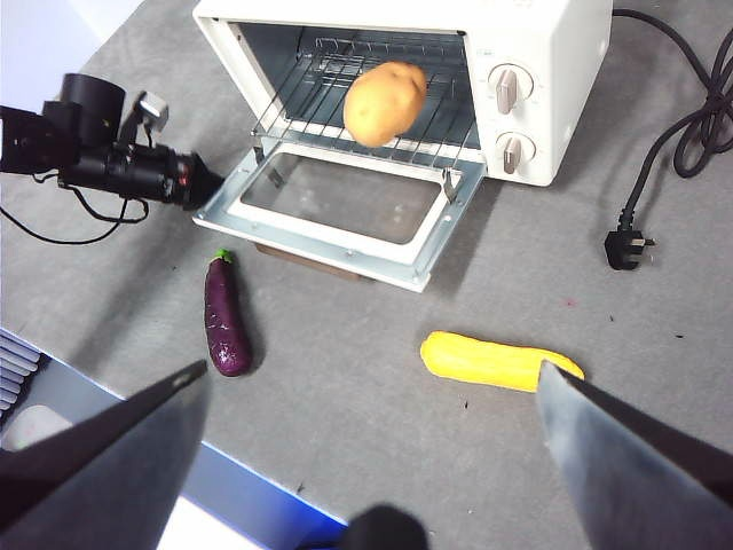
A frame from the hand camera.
[INFO] gripper approach distance the potato: 37 centimetres
[INFO] Cam-frame TCP up/down to face the potato: up
[INFO] the potato left/right from fingers: 1 centimetre to the right
